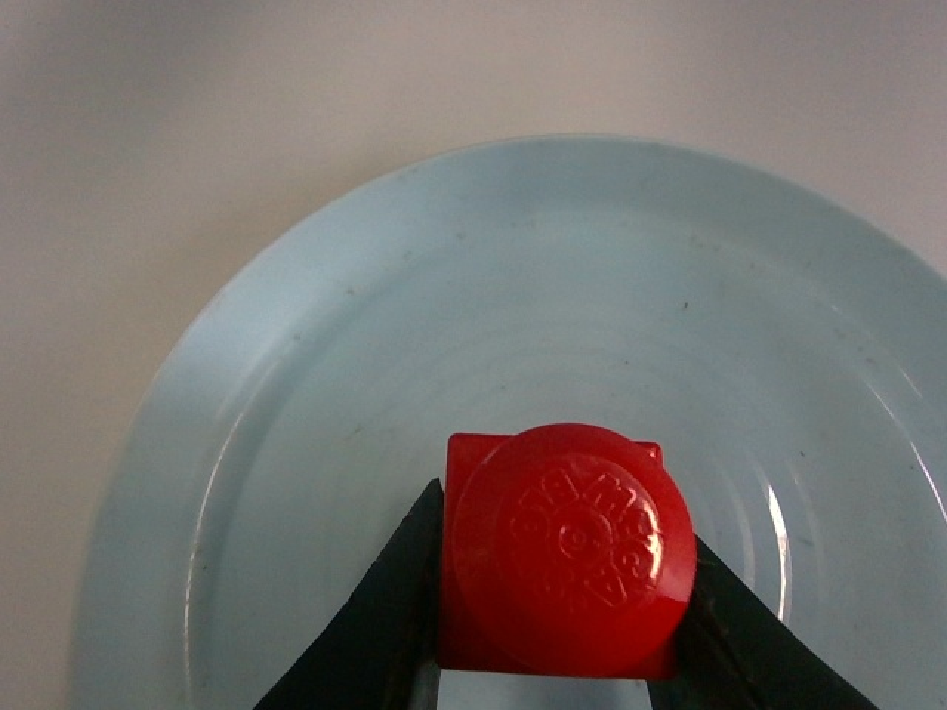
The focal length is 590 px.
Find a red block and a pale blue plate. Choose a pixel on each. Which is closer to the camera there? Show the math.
Red block: at (570, 555), depth ≈ 6.7 cm
Pale blue plate: at (298, 385), depth ≈ 14.3 cm
Comparison: 6.7 < 14.3
Answer: red block
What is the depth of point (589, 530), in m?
0.07
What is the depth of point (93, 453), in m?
0.14
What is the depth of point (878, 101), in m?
0.17
